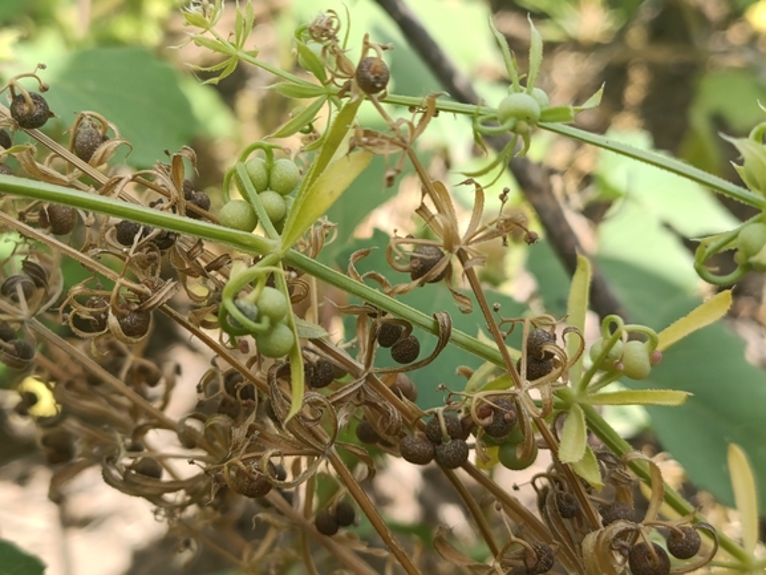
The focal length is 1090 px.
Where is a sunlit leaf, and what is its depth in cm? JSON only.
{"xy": [744, 495], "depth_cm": 12.4}
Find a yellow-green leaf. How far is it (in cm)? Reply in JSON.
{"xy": [578, 310], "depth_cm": 11.8}
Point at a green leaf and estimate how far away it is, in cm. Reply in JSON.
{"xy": [126, 98], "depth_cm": 19.9}
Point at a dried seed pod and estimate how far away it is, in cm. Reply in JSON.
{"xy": [248, 480], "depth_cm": 10.4}
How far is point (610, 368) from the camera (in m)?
0.11
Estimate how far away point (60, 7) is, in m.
0.27
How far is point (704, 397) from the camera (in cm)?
18.8
